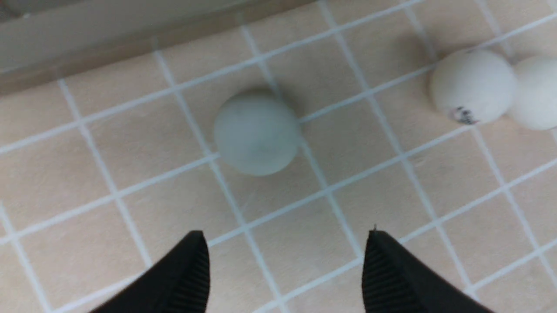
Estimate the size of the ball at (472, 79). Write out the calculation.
True size ≈ 3.4 cm
Opposite edges: (470, 51), (476, 123)
Size in pixels = √((476 − 470)² + (123 − 51)²) = 72 px
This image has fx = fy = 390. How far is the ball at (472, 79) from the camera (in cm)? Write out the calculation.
Depth = focal length × true size / size in pixels = 390 × 3.4 / 72 = 18.4 cm
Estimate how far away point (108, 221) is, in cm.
17.6
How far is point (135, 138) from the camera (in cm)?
18.3
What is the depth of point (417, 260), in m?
0.096
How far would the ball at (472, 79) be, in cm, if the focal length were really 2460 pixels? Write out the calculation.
Depth = focal length × true size / size in pixels = 2460 × 3.4 / 72 = 116.2 cm
